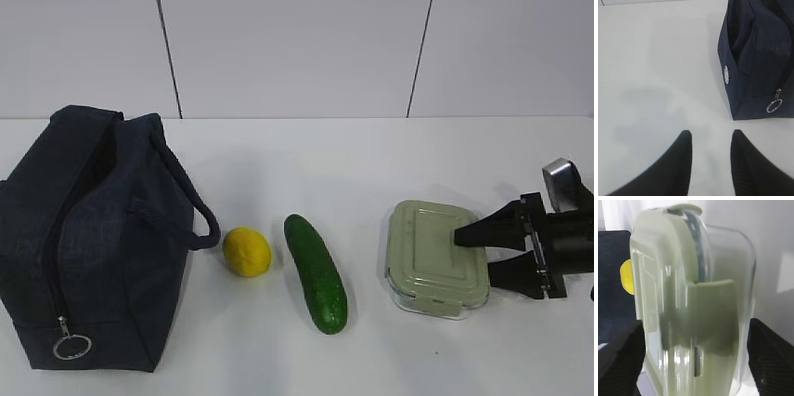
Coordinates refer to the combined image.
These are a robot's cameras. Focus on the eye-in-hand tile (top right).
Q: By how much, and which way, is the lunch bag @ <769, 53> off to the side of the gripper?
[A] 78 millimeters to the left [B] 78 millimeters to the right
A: [B]
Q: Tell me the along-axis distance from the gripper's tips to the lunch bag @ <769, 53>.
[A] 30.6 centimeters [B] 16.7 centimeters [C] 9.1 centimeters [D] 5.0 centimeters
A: [B]
